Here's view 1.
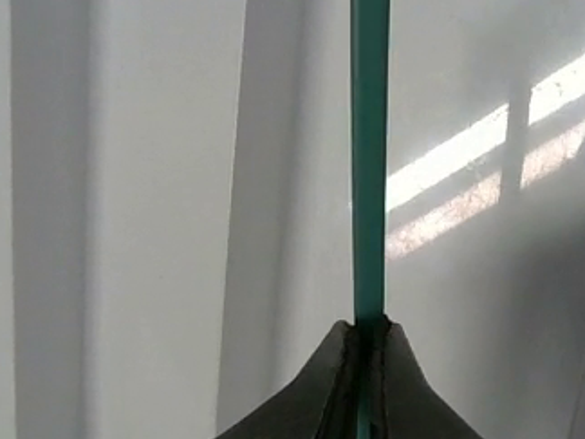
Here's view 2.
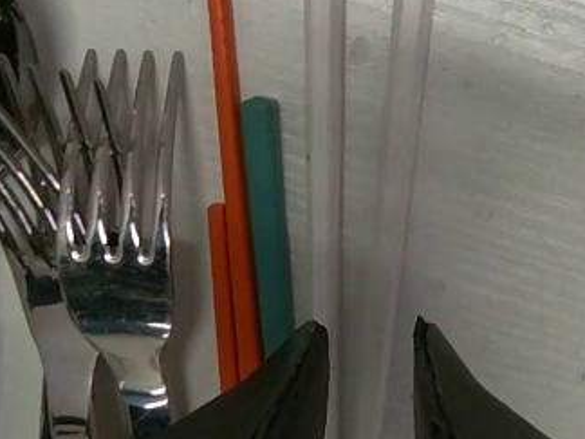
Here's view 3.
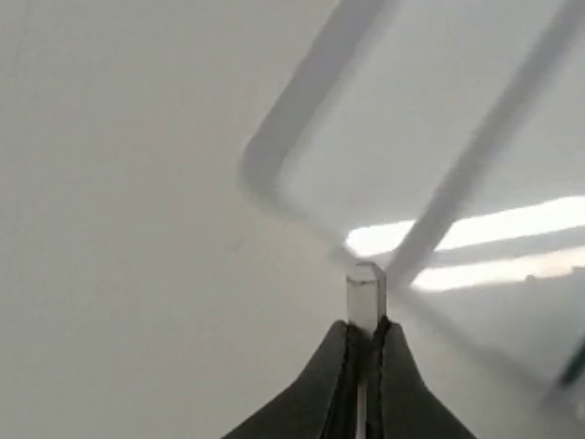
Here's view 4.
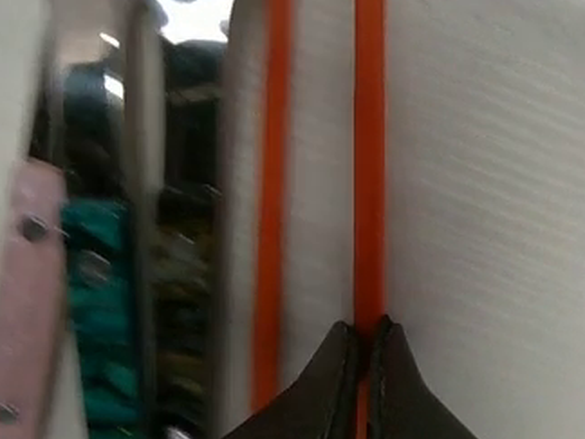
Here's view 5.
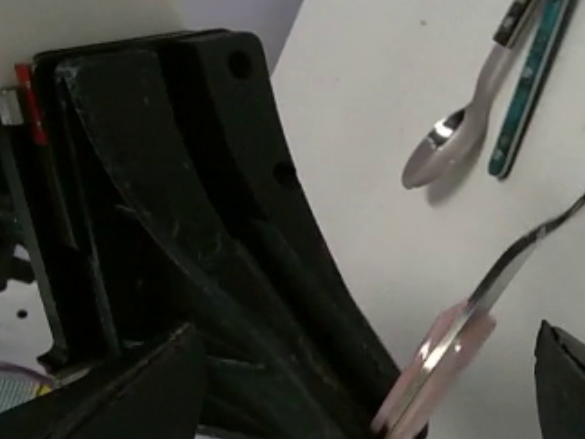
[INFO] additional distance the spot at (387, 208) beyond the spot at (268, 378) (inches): 11.9
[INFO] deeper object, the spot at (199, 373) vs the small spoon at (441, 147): small spoon at (441, 147)
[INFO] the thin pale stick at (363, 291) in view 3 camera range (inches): 5.4
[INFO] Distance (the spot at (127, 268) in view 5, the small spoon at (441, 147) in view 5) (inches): 9.9
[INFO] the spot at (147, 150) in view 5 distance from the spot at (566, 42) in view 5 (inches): 10.5
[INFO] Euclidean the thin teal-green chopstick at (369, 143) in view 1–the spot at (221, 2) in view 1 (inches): 4.6
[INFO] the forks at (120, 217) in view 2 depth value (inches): 6.1
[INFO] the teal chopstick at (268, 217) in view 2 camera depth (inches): 6.3
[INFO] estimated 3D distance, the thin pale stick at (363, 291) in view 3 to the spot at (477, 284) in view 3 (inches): 6.9
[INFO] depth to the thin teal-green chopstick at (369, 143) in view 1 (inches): 4.9
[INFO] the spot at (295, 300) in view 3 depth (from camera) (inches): 13.4
